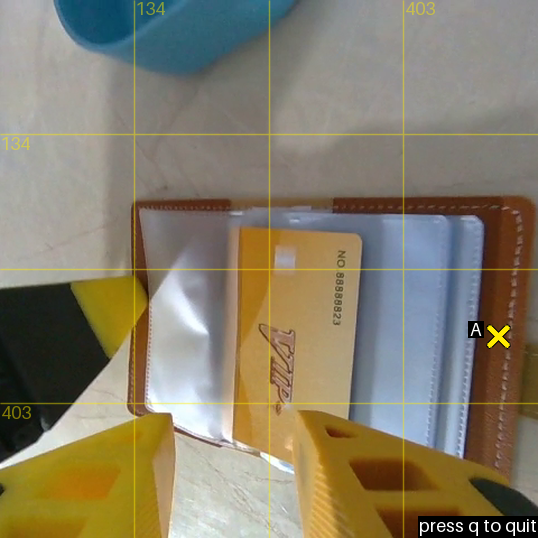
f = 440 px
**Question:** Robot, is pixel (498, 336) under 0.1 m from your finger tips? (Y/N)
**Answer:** Y

